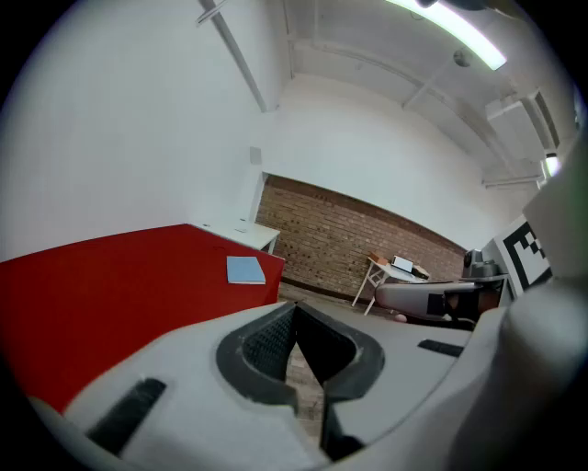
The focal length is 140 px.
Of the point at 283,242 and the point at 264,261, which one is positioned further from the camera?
the point at 283,242

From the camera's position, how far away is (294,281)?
2020mm

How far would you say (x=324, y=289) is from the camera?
1.988 m

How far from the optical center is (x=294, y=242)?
1930 millimetres

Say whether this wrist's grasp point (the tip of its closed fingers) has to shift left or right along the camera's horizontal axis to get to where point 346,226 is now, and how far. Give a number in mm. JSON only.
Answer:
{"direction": "right", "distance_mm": 702}

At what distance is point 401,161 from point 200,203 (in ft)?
7.860

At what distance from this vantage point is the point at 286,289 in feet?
6.270

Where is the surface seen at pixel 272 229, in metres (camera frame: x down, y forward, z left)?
(-0.062, 1.683, 0.276)

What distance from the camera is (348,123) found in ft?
4.844

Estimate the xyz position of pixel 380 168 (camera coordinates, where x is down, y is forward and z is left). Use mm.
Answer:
(-853, 1530, -1111)

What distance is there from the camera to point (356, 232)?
182.5 centimetres

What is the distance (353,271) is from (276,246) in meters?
1.185

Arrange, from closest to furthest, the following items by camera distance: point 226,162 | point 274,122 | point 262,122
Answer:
point 226,162, point 262,122, point 274,122

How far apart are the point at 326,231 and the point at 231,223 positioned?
1208 mm

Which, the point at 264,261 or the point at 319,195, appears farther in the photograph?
the point at 319,195

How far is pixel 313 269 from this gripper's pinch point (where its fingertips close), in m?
1.927

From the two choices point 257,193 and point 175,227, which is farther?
point 257,193

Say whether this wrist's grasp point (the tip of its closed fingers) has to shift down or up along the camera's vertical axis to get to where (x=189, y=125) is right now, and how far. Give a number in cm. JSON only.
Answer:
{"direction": "up", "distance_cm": 74.4}

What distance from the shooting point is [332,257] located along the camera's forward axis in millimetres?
1908

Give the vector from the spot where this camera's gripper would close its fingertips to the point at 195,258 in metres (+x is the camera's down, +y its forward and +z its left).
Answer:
(0.053, 0.434, 0.458)

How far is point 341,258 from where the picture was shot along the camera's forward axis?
189.6 centimetres

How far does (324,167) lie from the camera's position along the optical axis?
5.245ft

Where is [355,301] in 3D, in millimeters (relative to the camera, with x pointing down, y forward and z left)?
(1017, 1896, -915)

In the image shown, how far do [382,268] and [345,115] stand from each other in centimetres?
203.0

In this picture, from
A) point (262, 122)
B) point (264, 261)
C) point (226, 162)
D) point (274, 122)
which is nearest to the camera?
point (264, 261)

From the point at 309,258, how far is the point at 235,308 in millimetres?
1619

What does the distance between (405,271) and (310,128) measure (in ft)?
7.495
